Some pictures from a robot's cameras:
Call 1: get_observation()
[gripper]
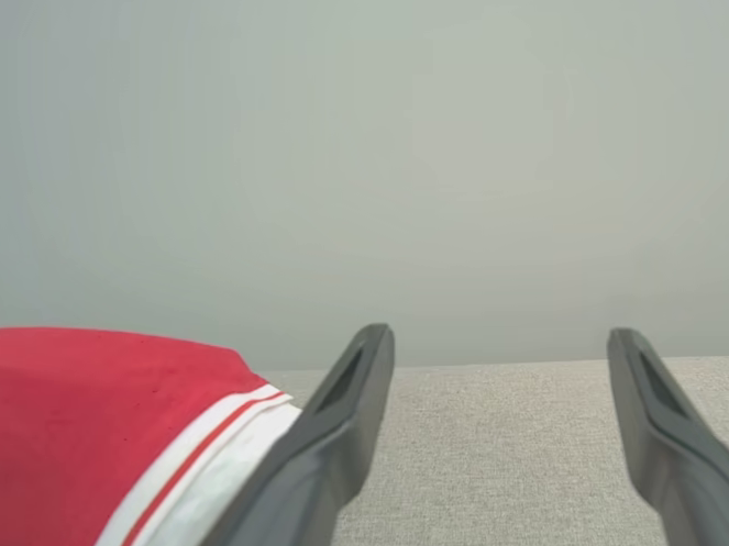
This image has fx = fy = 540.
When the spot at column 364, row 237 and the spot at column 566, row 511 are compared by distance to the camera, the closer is the spot at column 566, row 511.
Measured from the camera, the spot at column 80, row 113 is 68 centimetres away.
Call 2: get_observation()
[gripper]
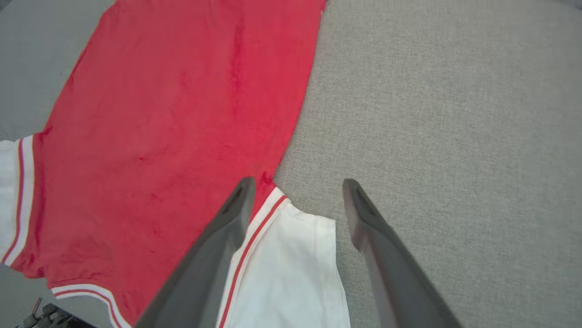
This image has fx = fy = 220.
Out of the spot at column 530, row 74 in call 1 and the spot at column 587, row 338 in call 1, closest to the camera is the spot at column 530, row 74 in call 1.
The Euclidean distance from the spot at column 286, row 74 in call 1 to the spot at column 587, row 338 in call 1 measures 47 centimetres.
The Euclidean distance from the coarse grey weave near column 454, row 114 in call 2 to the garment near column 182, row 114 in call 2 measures 28 centimetres.
